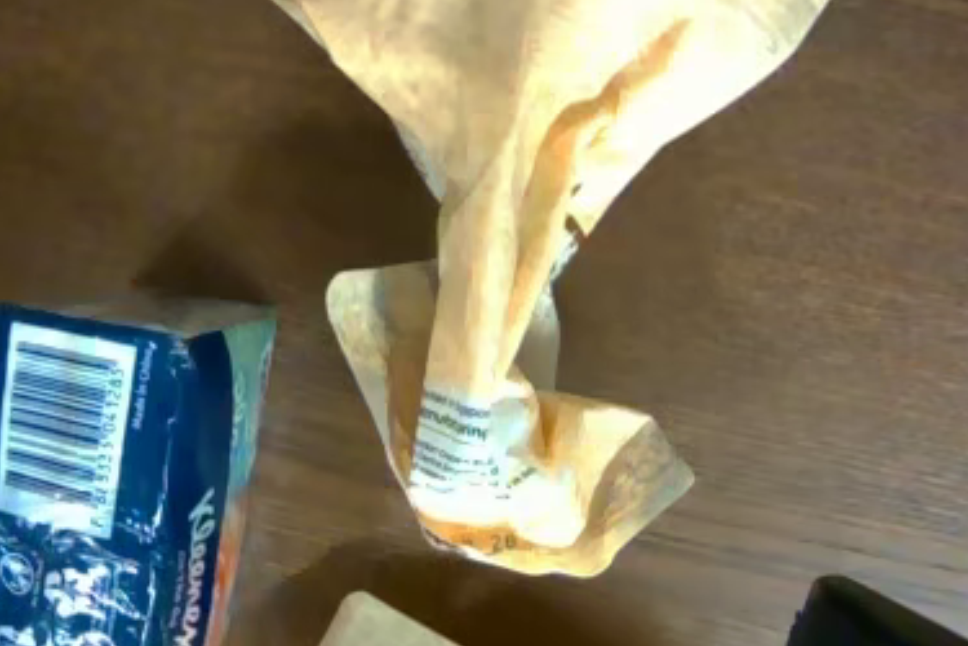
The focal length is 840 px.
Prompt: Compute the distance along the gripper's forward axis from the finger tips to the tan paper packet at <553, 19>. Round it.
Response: 0.13 m

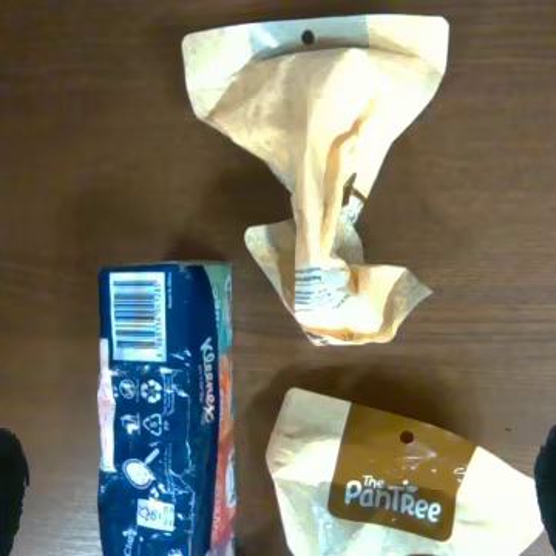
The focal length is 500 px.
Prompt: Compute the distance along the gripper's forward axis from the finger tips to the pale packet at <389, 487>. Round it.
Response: 0.13 m

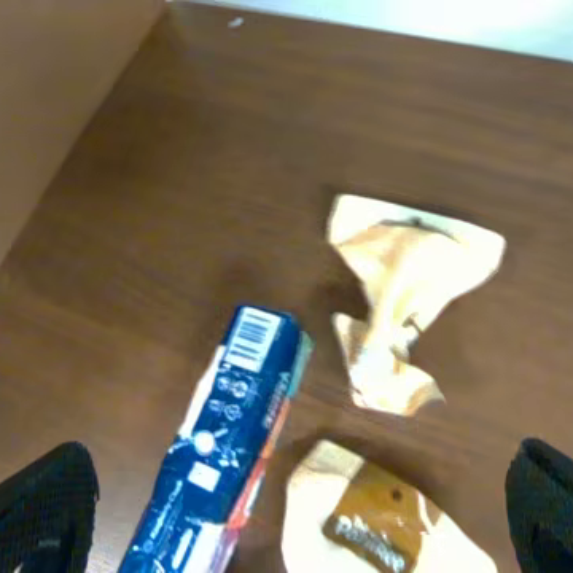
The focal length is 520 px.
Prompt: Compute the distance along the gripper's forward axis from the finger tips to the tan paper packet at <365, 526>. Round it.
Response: 0.19 m

